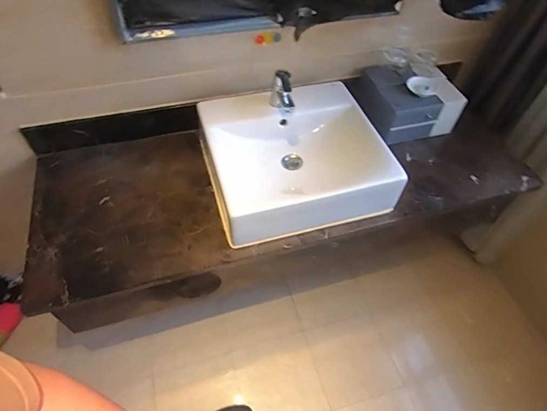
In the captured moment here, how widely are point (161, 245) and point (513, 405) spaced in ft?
5.380

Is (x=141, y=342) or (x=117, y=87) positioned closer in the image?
(x=117, y=87)

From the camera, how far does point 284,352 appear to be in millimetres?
1443

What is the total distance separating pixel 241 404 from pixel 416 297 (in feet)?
2.538

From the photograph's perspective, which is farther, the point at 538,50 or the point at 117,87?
the point at 538,50

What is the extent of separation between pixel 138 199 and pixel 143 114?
27.8 cm

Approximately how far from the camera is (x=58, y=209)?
0.970 m

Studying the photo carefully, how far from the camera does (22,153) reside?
1.091 m

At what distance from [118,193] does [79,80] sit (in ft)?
1.035

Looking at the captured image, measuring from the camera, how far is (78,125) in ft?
3.459

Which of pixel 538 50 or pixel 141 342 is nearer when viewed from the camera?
pixel 538 50

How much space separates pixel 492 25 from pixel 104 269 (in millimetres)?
1401

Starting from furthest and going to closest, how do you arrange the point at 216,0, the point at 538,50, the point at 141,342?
the point at 141,342, the point at 538,50, the point at 216,0

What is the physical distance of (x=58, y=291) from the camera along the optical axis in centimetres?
82.8

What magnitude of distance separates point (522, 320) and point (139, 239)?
5.994 ft

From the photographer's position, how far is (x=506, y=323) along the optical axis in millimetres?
1822

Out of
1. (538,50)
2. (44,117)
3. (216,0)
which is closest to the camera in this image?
(216,0)

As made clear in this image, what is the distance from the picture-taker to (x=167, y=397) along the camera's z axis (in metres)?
1.291

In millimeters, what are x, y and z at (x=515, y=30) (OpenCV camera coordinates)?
(795, -575, 1211)

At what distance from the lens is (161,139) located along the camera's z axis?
114.4 centimetres

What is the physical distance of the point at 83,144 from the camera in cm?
110.4

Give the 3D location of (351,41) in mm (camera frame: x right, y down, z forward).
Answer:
(234, -492, 1106)

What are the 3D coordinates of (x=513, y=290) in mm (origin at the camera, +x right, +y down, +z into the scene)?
(1225, 431, 1879)
